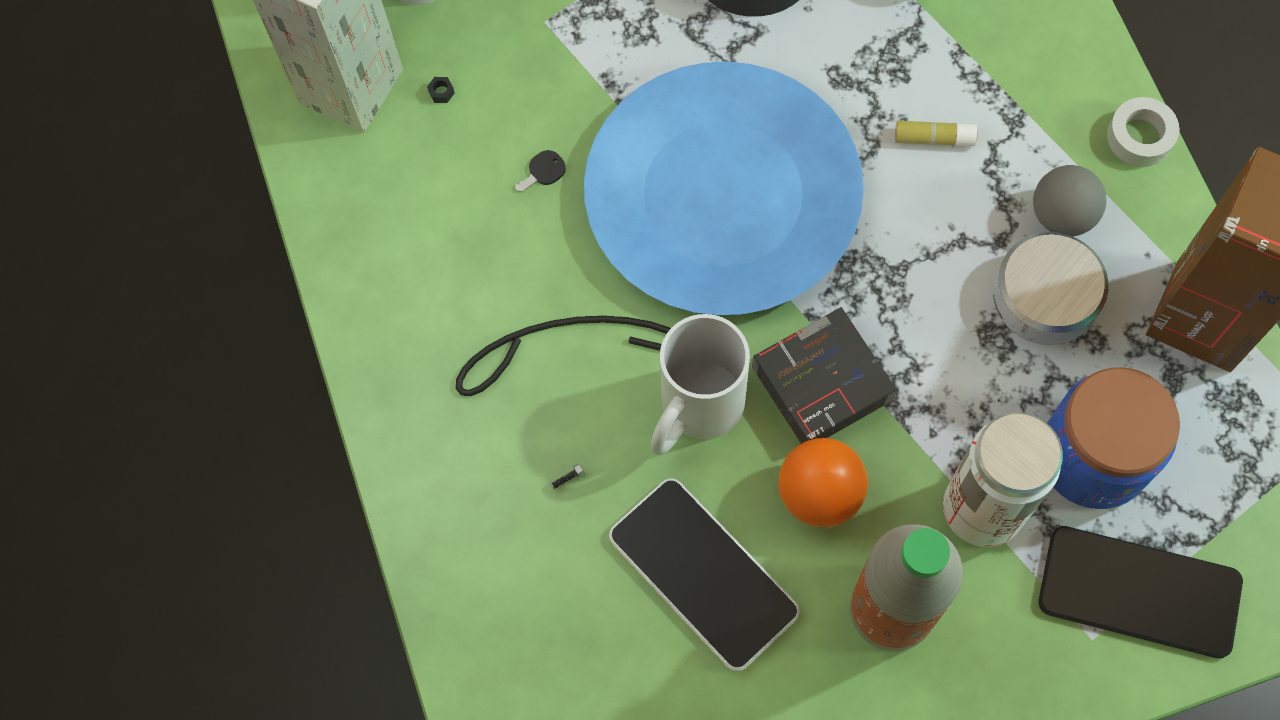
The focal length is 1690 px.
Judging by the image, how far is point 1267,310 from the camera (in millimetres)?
1209

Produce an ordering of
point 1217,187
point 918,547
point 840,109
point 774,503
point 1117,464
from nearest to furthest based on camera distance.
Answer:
1. point 918,547
2. point 1117,464
3. point 774,503
4. point 840,109
5. point 1217,187

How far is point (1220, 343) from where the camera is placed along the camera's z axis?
1.29m

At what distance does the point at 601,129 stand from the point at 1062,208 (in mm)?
374

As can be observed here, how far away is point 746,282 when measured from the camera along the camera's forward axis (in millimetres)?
1347

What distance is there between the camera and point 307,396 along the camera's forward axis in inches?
80.26

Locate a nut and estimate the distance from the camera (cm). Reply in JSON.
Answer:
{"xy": [439, 83], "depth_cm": 142.0}

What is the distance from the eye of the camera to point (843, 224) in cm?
135.5

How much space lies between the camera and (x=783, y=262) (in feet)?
4.44

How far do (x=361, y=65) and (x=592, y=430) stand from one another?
34.4cm

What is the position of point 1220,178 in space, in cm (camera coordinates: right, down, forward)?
(72.2, -22.6, 210.5)

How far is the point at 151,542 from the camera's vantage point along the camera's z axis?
6.504 ft

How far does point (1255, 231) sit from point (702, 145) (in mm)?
453

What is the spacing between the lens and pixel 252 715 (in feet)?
6.27

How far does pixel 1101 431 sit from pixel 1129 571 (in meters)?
0.12

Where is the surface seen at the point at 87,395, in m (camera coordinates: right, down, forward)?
(-0.668, 0.043, 2.046)

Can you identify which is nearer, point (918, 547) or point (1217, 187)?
point (918, 547)

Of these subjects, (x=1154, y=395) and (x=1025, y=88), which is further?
(x=1025, y=88)
